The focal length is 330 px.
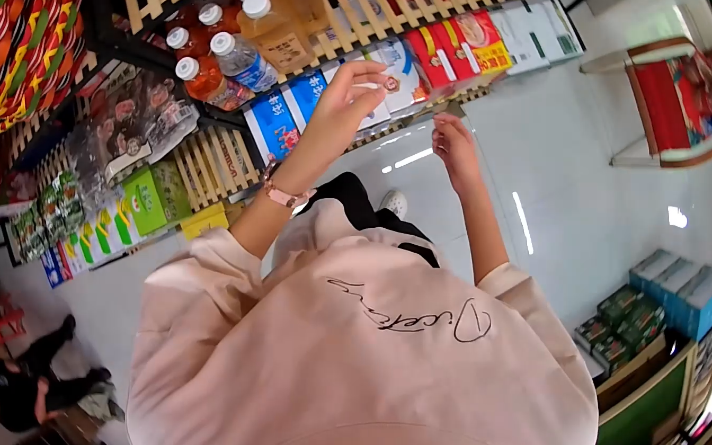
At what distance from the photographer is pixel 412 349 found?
0.245 m

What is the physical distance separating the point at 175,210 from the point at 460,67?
95.2 centimetres

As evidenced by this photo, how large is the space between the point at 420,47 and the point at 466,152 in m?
0.380

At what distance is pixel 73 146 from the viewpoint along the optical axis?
2.332 ft

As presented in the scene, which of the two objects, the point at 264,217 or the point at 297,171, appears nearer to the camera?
the point at 297,171

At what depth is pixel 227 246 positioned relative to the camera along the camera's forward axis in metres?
0.356

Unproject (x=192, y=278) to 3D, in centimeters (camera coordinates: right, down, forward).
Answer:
(-17.5, 6.1, 31.6)

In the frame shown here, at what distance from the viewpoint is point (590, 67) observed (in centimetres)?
126.3

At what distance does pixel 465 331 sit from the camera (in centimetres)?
27.4

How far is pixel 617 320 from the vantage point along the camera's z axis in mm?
1367

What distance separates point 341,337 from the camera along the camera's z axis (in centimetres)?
23.9

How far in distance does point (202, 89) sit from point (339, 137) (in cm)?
38.8

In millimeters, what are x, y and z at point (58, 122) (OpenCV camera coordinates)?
(-868, -300, 617)

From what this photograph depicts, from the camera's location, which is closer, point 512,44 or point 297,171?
point 297,171

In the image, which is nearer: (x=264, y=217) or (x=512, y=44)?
(x=264, y=217)

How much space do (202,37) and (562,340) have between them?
73.6 cm

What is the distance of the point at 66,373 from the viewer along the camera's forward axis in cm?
155.0

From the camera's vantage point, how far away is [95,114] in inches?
26.32

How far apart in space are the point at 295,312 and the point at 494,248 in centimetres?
33.3

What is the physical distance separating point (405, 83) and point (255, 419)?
2.604 ft

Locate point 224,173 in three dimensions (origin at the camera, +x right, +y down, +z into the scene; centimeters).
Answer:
(-45.1, -17.1, 104.2)
